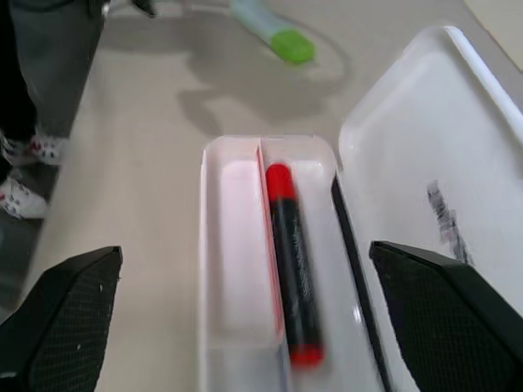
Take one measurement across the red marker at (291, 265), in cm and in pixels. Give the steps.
Real span ≈ 1.6 cm
Endpoints: (278, 268), (308, 263)
Span in pixels = sqrt((308 - 278)^2 + (268 - 263)^2) = 30 px
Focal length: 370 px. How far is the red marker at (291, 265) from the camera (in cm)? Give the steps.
Distance from the camera = focal length * real span / span in pixels = 370 * 1.6 / 30 = 19.7 cm
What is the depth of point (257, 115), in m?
0.294
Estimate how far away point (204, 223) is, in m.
0.230
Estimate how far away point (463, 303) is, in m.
0.066
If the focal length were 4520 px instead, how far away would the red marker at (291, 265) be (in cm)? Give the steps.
Distance from the camera = focal length * real span / span in pixels = 4520 * 1.6 / 30 = 241.1 cm
